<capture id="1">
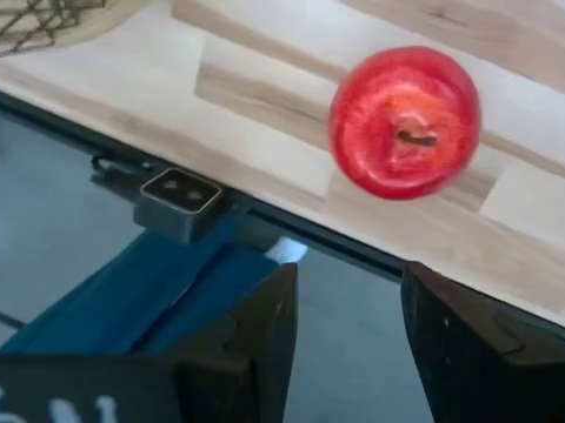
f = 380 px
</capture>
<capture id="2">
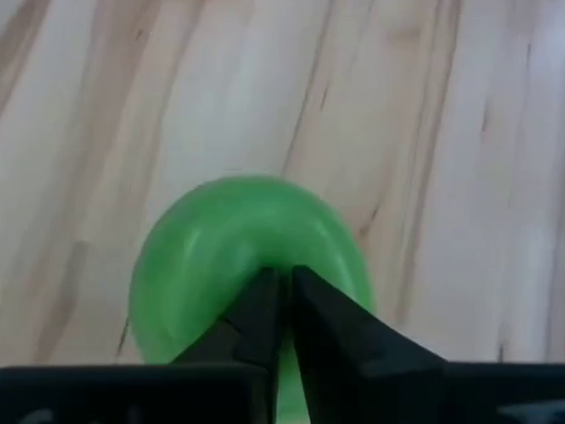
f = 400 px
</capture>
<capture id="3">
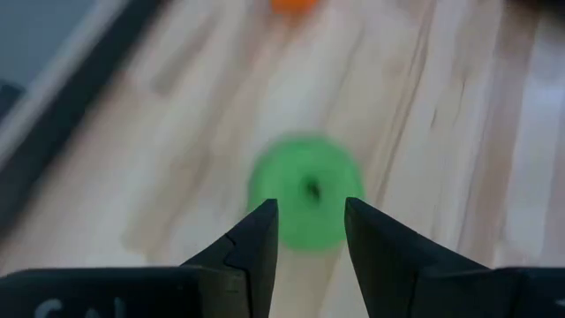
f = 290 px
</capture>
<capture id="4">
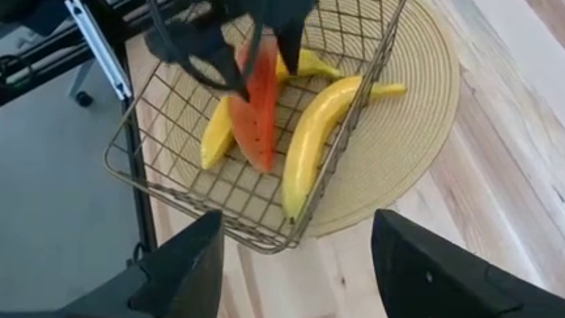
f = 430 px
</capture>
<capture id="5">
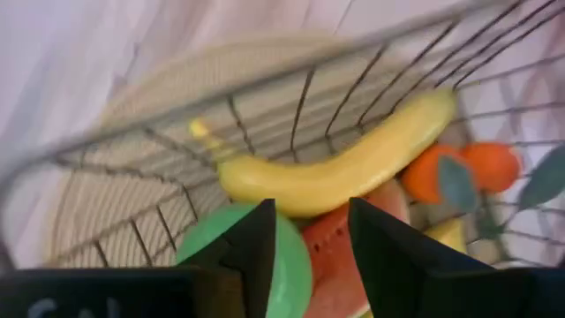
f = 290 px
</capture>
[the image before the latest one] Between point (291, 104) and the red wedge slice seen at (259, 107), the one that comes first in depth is the red wedge slice seen at (259, 107).
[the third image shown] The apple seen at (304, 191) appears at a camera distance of seventeen centimetres.
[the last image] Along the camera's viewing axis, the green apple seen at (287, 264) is fifteen centimetres out.
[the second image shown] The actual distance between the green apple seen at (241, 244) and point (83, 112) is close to ten centimetres.
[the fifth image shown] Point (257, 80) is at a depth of twenty-two centimetres.
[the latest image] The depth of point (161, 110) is twenty-one centimetres.
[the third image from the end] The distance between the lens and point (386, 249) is seven centimetres.
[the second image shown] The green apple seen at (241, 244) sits eleven centimetres from the camera.
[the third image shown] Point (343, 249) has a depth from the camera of twenty-three centimetres.
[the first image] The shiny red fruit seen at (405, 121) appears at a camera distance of seventeen centimetres.
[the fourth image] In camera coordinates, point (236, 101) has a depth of forty-seven centimetres.
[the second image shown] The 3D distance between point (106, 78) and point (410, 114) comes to fourteen centimetres.
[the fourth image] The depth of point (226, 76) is thirty-eight centimetres.
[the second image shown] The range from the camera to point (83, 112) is sixteen centimetres.
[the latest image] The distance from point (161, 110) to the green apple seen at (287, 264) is fourteen centimetres.
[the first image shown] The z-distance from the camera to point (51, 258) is one hundred sixty-nine centimetres.
